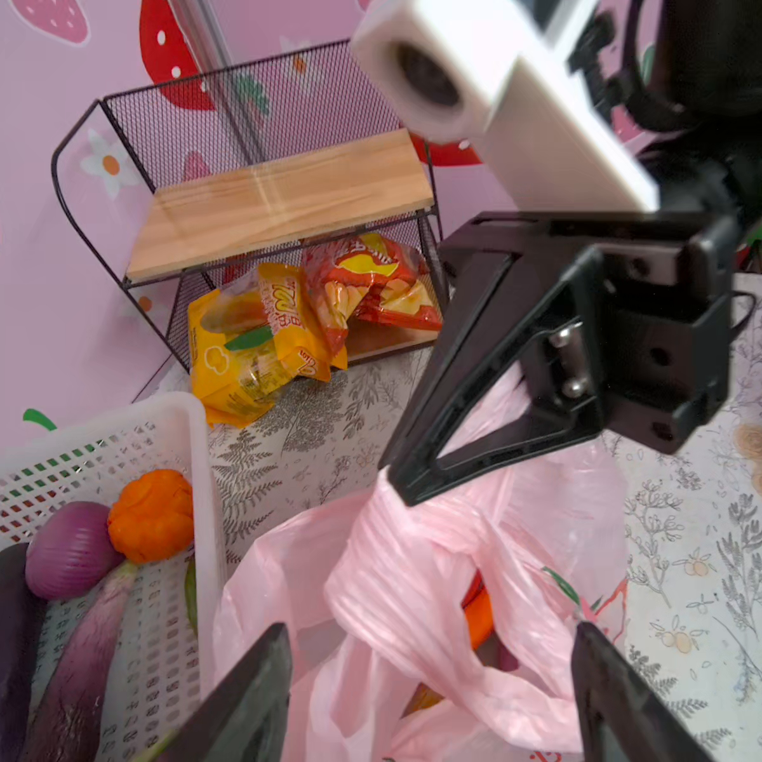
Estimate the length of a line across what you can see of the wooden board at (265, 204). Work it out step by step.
True size ≈ 28.4 cm
Opposite edges: (138, 237), (422, 165)
Size in the image = √((422 - 138)² + (237 - 165)²) = 293 px
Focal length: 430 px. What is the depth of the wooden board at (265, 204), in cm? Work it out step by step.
Distance = focal length × true size / size in the image = 430 × 28.4 / 293 = 41.7 cm
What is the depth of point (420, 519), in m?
0.135
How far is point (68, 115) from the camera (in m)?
0.441
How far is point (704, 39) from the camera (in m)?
0.133
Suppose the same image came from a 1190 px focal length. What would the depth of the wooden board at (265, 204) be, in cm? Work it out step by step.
Distance = focal length × true size / size in the image = 1190 × 28.4 / 293 = 115.3 cm
